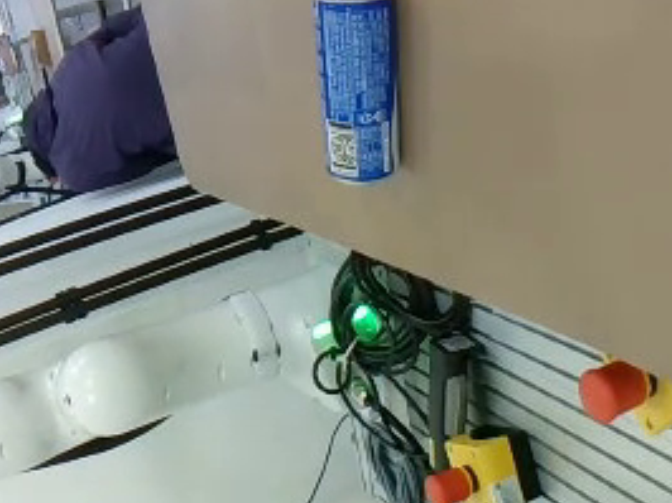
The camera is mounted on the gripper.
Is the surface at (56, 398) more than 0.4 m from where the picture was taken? Yes
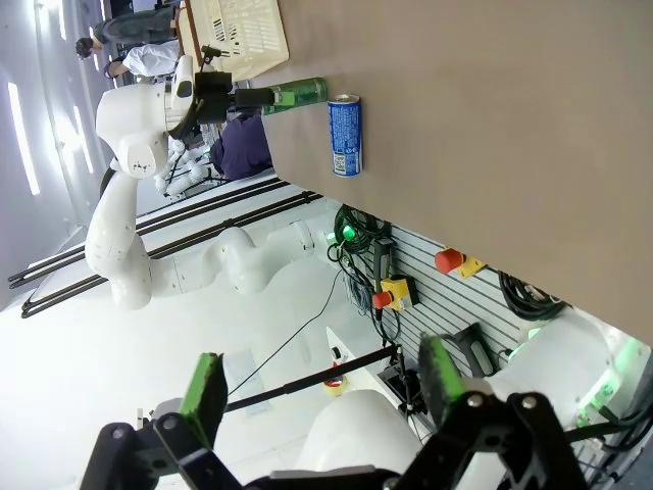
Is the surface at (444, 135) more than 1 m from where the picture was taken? No
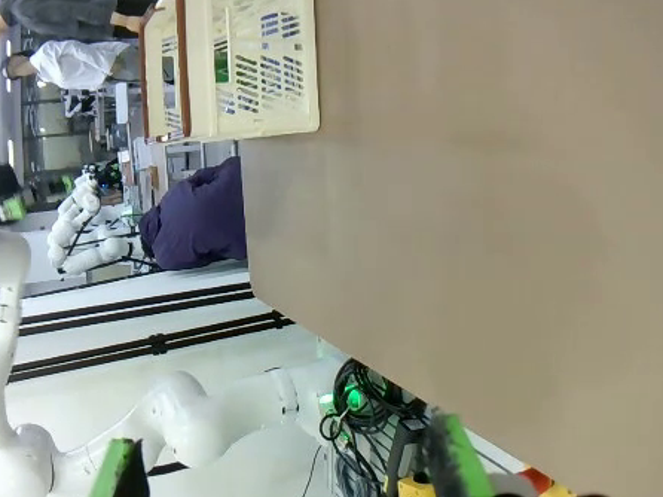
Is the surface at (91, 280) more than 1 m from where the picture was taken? Yes
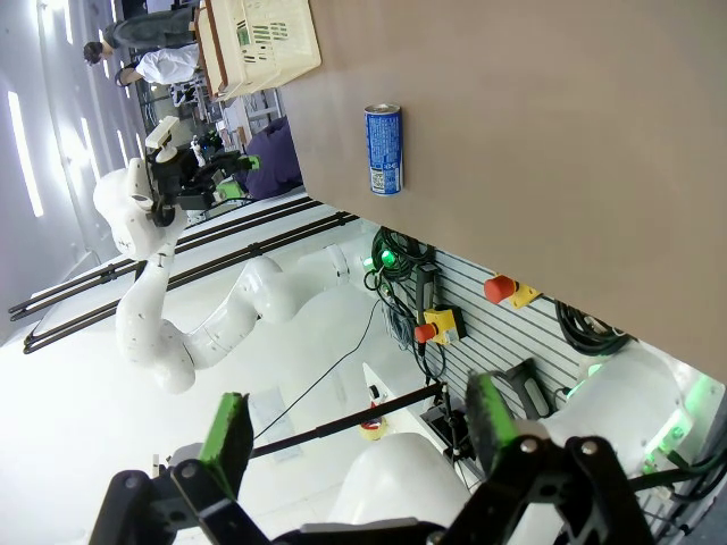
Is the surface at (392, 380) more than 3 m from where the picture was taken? No
